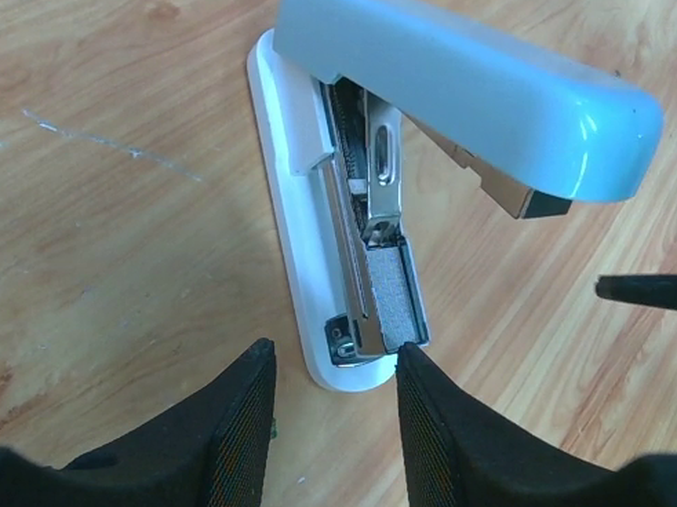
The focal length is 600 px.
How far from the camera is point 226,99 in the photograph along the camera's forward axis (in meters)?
0.171

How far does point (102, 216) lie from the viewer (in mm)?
147

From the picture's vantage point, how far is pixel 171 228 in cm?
15.5

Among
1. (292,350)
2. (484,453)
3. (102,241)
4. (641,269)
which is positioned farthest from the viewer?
(641,269)

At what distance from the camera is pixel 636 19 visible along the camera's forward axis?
30.2 cm

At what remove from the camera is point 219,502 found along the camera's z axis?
81 mm

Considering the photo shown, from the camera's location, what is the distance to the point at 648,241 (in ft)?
0.883

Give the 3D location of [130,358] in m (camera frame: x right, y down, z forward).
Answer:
(-0.051, 0.026, 0.143)

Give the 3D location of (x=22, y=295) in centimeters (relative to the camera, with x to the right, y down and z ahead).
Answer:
(-7.2, 1.0, 13.4)

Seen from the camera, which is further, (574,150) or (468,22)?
(468,22)

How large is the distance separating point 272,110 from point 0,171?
6.9 centimetres

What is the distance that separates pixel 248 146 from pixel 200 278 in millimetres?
42

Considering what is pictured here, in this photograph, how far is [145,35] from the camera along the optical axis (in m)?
0.163

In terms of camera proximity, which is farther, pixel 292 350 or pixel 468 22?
pixel 292 350

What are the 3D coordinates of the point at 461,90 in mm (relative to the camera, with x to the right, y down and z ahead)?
(21, -28, 105)

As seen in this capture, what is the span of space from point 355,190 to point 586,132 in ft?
0.230

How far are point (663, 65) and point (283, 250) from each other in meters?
0.248

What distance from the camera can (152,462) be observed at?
0.074 m

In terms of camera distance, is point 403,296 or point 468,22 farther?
point 403,296

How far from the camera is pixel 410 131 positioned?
20.6cm

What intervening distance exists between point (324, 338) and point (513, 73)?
0.090 m

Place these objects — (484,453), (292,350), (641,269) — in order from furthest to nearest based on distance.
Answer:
(641,269), (292,350), (484,453)
